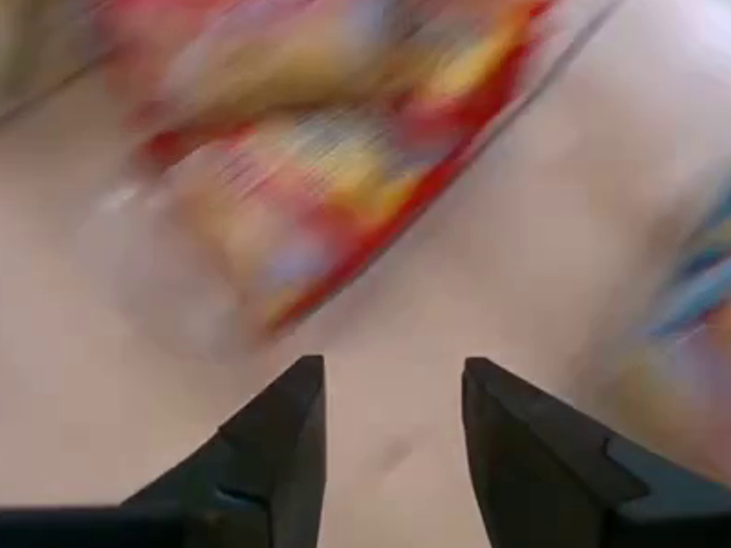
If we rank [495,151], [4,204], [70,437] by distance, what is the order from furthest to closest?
[495,151]
[4,204]
[70,437]

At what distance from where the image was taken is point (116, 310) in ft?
0.95

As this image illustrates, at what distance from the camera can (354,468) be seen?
0.893ft

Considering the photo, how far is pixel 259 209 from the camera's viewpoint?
0.26 metres

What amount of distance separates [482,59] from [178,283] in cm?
18.0

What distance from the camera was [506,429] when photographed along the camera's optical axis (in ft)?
0.28

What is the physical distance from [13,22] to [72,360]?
168 millimetres

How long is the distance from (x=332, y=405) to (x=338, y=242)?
0.08 m

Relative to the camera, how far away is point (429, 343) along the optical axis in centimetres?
30.2

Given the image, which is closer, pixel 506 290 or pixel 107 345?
pixel 107 345

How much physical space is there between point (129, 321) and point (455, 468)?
0.17 m

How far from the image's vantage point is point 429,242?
32.6cm

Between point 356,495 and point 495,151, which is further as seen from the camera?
point 495,151

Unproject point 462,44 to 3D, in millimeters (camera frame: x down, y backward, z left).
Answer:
(-102, -268, -43)

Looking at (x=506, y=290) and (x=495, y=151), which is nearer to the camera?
(x=506, y=290)

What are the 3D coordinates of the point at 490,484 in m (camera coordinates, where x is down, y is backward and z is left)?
(0.034, -0.095, -0.020)

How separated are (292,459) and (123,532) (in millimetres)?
34

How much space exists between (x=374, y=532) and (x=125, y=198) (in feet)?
0.69

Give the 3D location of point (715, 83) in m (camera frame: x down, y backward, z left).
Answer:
(-0.127, -0.403, -0.233)

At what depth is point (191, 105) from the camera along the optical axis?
28.6cm

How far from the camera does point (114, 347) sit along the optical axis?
0.924 feet

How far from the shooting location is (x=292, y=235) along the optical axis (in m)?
0.26

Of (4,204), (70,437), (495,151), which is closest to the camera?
(70,437)
